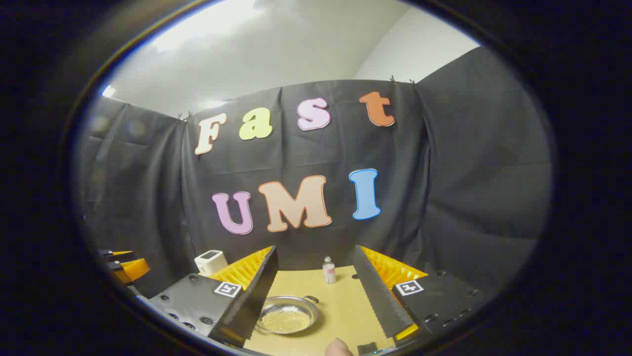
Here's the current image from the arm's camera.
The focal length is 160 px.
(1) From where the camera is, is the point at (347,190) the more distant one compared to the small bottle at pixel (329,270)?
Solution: Yes.
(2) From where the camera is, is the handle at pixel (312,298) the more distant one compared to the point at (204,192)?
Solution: No.
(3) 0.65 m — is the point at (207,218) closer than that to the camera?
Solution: No.
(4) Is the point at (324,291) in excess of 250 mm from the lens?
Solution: Yes.
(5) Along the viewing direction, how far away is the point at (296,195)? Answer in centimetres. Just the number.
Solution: 87.6
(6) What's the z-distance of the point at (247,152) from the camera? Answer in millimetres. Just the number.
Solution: 894
